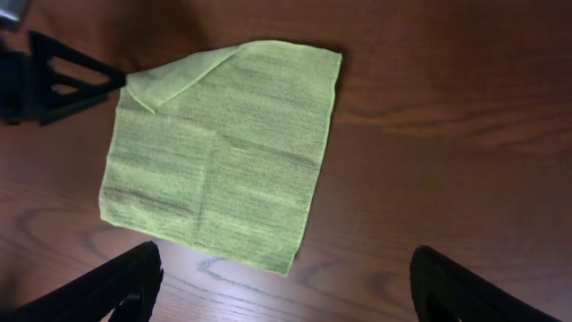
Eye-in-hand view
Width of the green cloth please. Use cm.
roughly 30.6 centimetres

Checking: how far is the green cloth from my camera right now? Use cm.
roughly 40.3 centimetres

